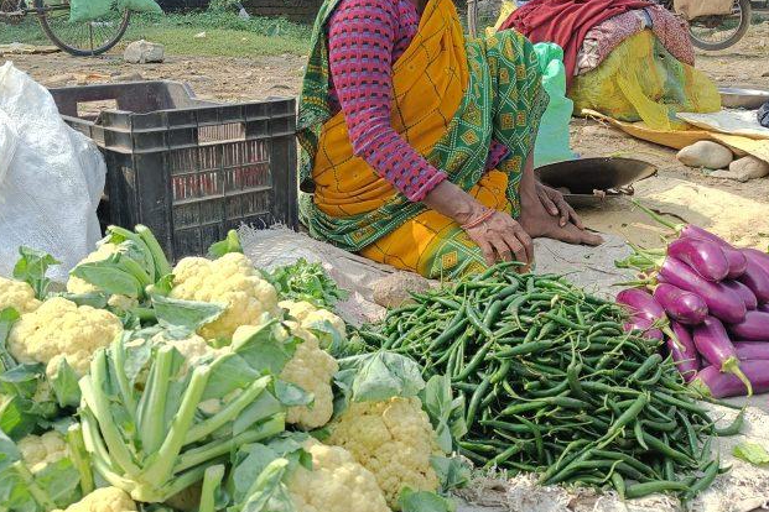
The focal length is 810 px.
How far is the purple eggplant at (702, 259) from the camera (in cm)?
240.2
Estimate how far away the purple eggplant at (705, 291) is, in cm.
234.6
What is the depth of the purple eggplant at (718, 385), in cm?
224.8
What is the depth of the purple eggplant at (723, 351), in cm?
230.3
